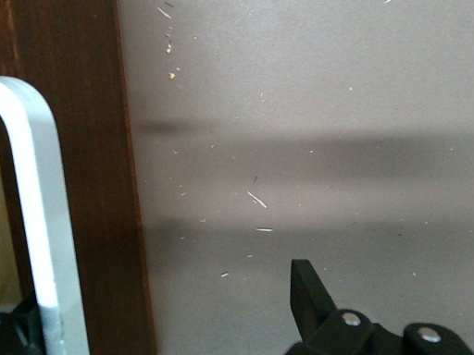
Question: From the camera, how far is the white loop handle at (31,189)? Answer in centimeters. Roughly is fine.
Answer: Approximately 11 cm.

Question: If the gripper were to line up with the white loop handle at (31,189), would it shift left or right?
Answer: Left.

Question: Tool frame: the white loop handle at (31,189)'s up/down offset from the tool axis? Answer in centimeters. Roughly is fine.
Answer: Up: 5 cm.

